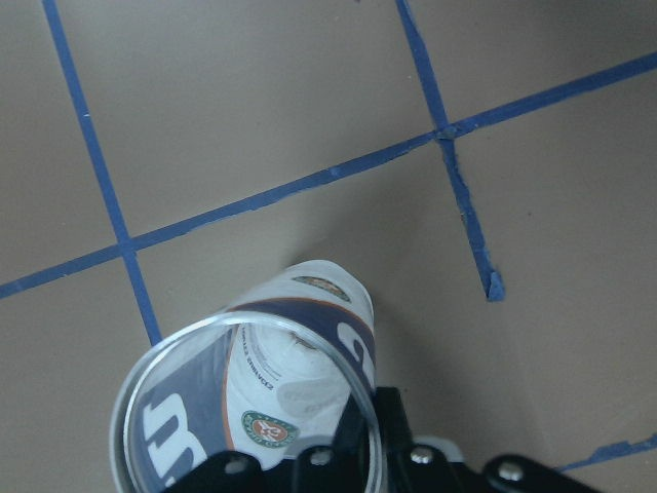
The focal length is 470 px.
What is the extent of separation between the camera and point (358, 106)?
328 mm

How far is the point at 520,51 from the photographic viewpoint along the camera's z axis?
313mm

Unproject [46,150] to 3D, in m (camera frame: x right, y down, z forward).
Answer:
(-0.218, -0.073, 0.361)

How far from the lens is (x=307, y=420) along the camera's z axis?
8.36 inches

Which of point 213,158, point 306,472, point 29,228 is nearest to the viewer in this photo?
point 306,472

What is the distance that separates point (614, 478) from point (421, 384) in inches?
5.61

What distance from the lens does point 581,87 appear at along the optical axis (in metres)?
0.309

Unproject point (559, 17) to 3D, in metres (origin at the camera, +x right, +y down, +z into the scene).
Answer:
(0.148, -0.148, 0.308)

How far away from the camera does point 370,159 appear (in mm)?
329

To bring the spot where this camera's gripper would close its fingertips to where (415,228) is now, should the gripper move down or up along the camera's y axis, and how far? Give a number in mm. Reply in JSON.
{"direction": "up", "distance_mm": 70}

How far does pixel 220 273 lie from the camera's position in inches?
13.72

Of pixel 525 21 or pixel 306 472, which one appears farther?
pixel 525 21

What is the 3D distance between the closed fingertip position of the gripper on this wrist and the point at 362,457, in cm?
3.7

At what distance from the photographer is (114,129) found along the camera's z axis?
35.3 cm

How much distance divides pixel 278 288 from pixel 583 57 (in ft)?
0.834

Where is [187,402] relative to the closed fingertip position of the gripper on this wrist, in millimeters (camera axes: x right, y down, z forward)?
(-72, 6, 34)

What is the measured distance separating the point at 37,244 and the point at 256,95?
0.206 m

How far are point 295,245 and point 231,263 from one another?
49mm

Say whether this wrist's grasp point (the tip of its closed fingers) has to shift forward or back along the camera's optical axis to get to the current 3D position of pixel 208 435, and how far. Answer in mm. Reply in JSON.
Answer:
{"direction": "forward", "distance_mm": 37}

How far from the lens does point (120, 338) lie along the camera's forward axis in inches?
14.24

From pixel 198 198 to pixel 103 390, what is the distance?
6.60 inches

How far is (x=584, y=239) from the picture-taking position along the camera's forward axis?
31.4 centimetres

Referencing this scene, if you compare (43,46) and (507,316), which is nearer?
(507,316)

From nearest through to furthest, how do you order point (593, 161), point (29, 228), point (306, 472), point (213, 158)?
point (306, 472) → point (593, 161) → point (213, 158) → point (29, 228)

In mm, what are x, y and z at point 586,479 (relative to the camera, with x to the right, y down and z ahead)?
(173, 159, 322)

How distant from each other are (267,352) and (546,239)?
203 mm

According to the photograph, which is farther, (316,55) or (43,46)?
(43,46)
